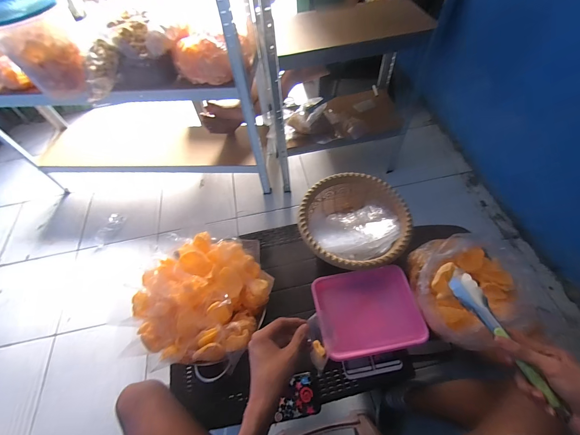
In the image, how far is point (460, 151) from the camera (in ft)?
5.405

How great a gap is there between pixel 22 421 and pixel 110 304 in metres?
0.483

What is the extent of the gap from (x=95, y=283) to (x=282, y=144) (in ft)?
3.706

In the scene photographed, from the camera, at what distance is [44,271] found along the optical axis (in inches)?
52.20

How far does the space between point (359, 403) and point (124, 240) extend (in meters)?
1.312

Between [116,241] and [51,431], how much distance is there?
79.1 centimetres

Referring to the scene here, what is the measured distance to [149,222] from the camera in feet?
4.780

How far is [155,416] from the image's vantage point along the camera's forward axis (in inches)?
20.45

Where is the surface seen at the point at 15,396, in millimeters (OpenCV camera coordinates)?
(-1095, 714, 1079)

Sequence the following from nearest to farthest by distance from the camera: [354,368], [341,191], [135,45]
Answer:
[354,368] → [341,191] → [135,45]

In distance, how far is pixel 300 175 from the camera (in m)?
1.577

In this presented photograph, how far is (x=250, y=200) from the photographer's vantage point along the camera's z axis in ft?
4.866

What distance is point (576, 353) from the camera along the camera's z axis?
1.037 metres

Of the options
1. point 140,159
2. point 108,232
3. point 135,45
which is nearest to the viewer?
point 135,45

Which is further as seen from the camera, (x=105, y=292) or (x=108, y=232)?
(x=108, y=232)

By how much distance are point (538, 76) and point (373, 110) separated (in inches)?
23.83

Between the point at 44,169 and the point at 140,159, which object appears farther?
the point at 140,159

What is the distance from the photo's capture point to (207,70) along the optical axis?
0.912 m

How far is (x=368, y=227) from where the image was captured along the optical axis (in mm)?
725

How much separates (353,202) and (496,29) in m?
0.937

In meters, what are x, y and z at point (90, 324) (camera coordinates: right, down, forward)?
(-0.911, 0.489, 1.238)

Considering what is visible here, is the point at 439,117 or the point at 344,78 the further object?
the point at 439,117

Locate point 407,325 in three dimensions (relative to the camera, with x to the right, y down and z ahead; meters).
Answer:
(0.275, 0.252, 0.632)
